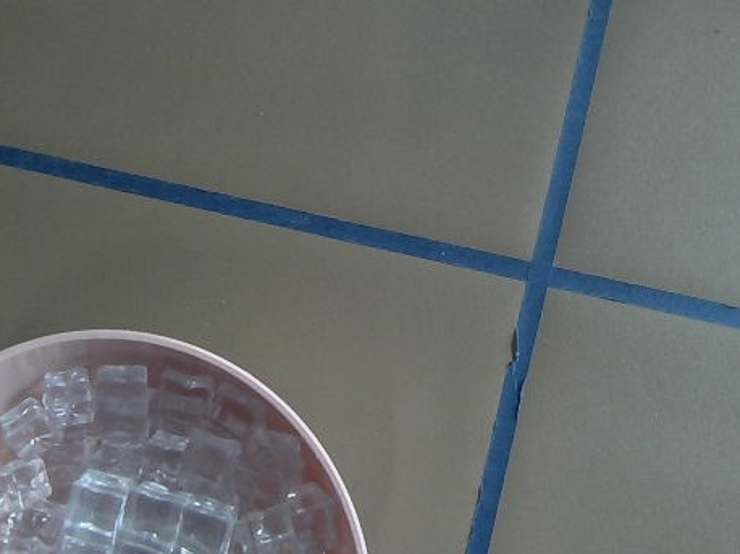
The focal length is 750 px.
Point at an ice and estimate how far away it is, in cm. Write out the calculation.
Pixel: (123, 398)
Endpoints: (121, 365), (121, 433)
Apparent span = 433 − 365 = 68 px
Actual span ≈ 2.9 cm
Depth = focal length × actual span ÷ apparent span = 750 × 2.9 ÷ 68 = 32.0 cm
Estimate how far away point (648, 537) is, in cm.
35.4
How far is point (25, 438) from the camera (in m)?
0.325
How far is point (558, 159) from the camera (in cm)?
36.8
